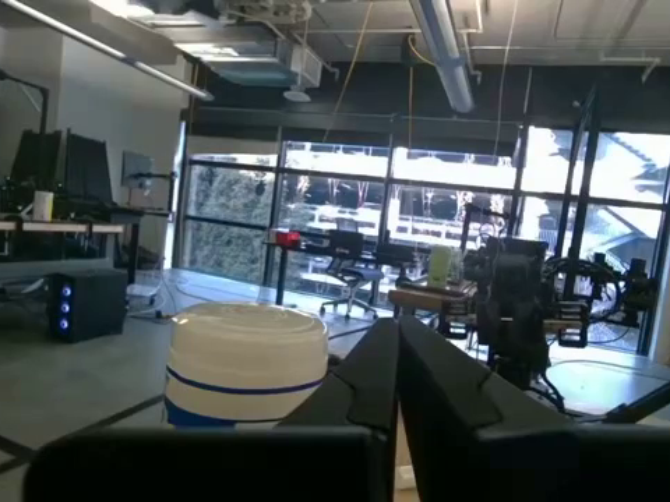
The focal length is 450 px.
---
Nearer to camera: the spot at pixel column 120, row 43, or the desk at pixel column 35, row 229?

the desk at pixel column 35, row 229

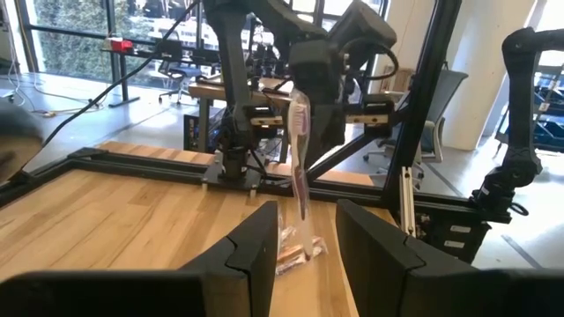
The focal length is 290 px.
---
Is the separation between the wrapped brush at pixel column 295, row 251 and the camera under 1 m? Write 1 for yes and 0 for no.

1

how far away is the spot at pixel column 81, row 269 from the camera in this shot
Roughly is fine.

0.4 m

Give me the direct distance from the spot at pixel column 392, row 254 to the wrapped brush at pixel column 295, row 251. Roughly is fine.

0.4 m

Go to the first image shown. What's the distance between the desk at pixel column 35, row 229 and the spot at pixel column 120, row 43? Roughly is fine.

2.4 m

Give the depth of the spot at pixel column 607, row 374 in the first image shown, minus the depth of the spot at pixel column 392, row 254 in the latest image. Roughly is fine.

3.5 m

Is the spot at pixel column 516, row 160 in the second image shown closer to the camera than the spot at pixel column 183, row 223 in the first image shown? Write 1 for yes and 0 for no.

1

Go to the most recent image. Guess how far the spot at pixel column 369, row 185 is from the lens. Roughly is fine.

0.7 m

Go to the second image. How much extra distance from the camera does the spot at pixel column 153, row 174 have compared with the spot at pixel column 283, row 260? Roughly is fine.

0.2 m

